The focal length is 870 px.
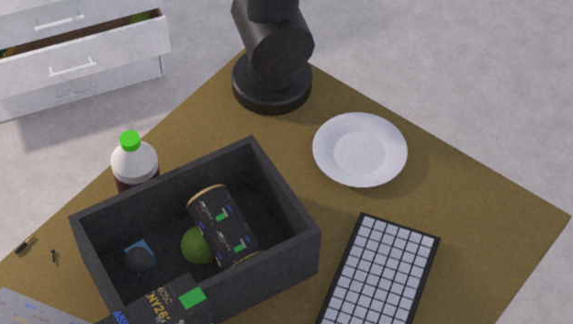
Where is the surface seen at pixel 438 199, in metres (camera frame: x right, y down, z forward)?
(0.244, 0.060, 1.395)

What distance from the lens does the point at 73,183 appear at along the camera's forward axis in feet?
8.256

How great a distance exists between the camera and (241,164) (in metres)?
1.339

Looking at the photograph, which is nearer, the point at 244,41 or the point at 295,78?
the point at 244,41

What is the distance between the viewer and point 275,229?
4.435ft

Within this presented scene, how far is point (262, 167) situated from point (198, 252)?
0.520ft

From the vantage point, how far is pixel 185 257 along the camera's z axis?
1.288 m

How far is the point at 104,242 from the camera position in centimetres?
129.5

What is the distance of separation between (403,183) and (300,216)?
0.830 feet

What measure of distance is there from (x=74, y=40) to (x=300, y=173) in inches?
42.26

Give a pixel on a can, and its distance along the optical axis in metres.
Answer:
(223, 227), 1.223 metres

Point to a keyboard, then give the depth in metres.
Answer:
(365, 316), 1.253 metres

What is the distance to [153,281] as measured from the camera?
1.293 m

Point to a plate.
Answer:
(359, 150)

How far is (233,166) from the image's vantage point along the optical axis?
133.1cm

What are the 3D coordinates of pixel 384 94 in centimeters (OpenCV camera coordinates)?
(30.7, -21.0, 273.9)

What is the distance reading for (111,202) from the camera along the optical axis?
1.237m

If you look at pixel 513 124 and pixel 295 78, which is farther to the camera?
pixel 513 124

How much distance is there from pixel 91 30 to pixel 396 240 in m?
1.434
